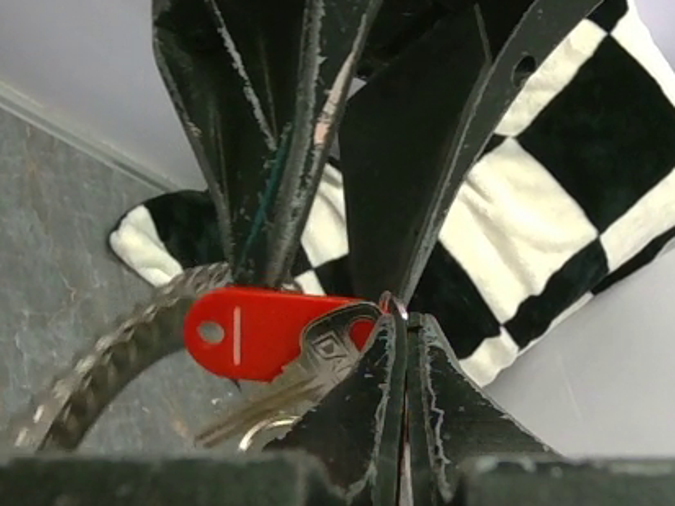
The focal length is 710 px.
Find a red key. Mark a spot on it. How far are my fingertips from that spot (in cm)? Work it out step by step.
Where the fingertips would meet: at (407, 329), depth: about 15.0 cm
Red key: at (242, 325), depth: about 15.7 cm
Ahead = object depth - fingertip depth = 15.7 - 15.0 = 0.7 cm
Right of the fingertips: about -3.7 cm
Down from the fingertips: about 0.0 cm
Distance = sqrt(ahead^2 + right^2 + down^2) = sqrt(0.7^2 + (-3.7)^2 + 0.0^2) = 3.8 cm
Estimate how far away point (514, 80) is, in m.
0.19
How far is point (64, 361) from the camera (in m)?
0.56
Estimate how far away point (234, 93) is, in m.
0.18
